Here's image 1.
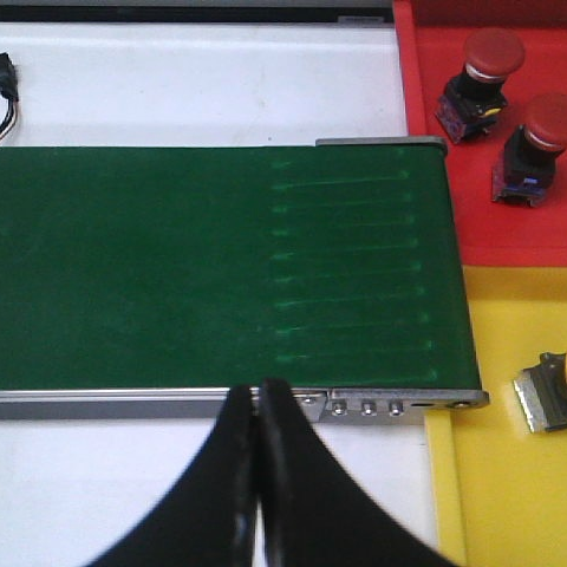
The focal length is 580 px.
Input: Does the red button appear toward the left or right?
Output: right
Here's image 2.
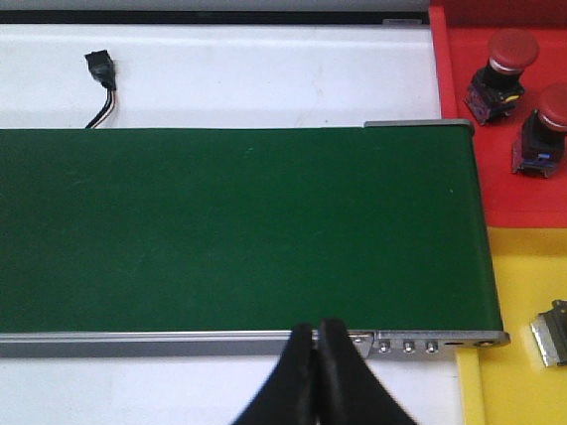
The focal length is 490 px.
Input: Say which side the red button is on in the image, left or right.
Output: right
